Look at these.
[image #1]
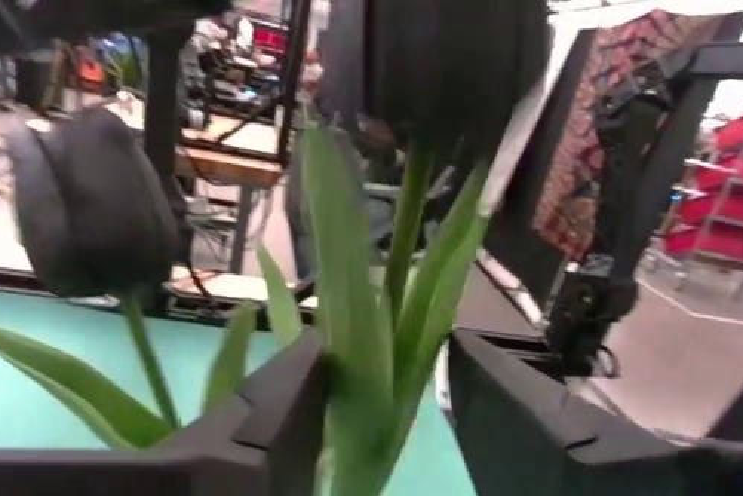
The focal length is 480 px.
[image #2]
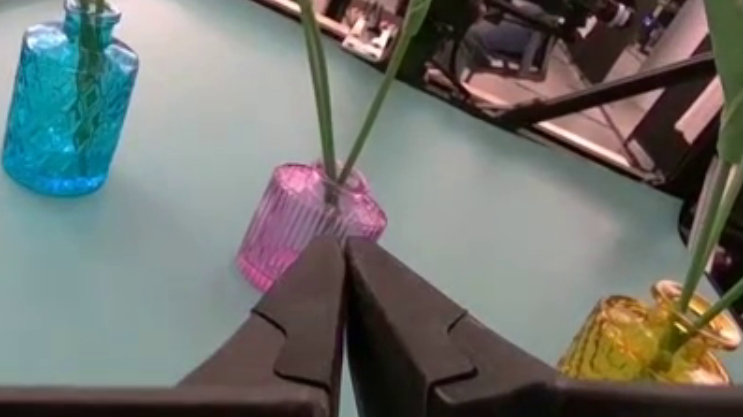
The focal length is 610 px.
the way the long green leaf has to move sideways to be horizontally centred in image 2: left.
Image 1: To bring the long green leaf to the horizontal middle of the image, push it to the right.
